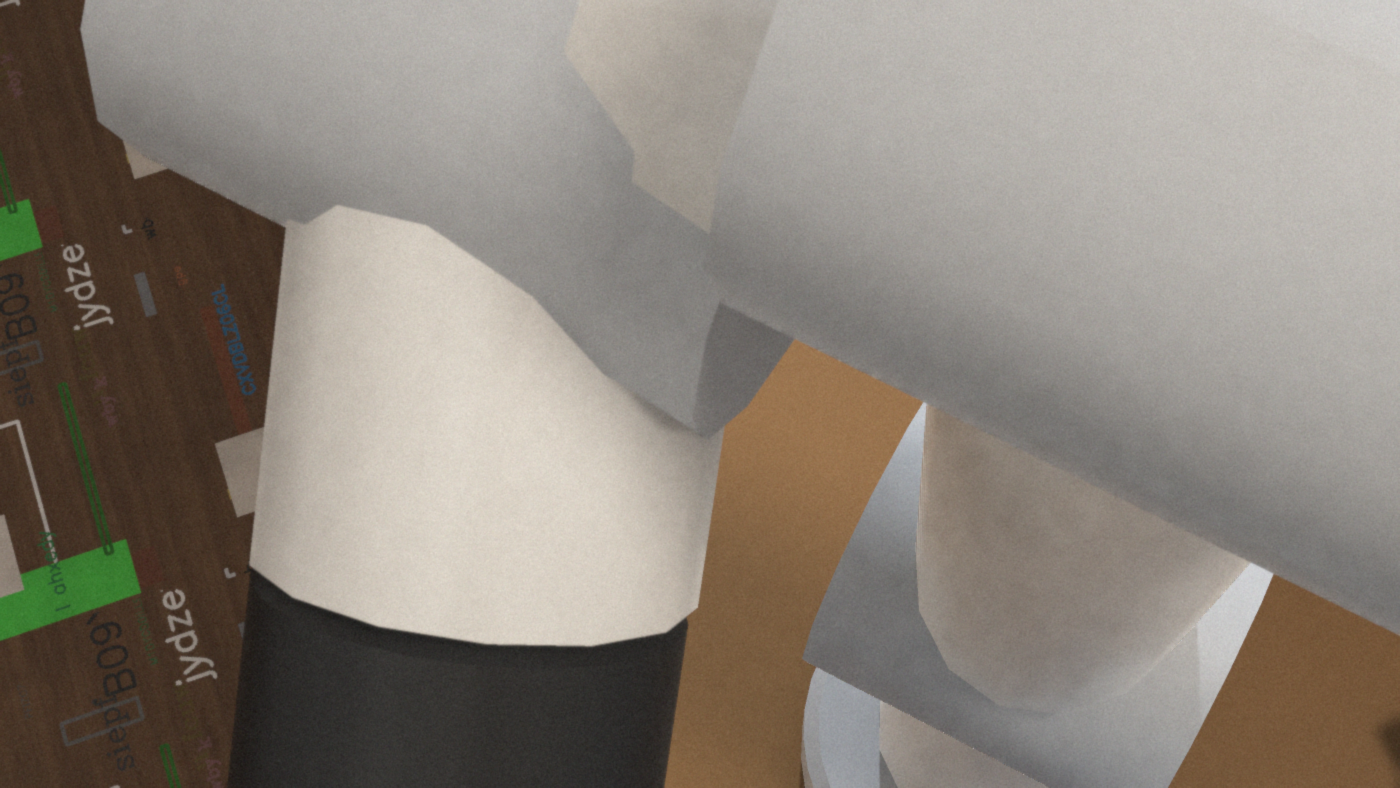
the surface at column 884, row 707 / the surface at column 188, row 389 distance	94.1 centimeters
further back: the surface at column 884, row 707 or the surface at column 162, row 616	The surface at column 162, row 616
the surface at column 1142, row 725 distance to camera	47.9 centimeters
depth to the surface at column 838, row 773	64.2 centimeters
the surface at column 803, row 100 depth value	21.1 centimeters
farthest of the surface at column 188, row 389 and the surface at column 893, row 106	The surface at column 188, row 389
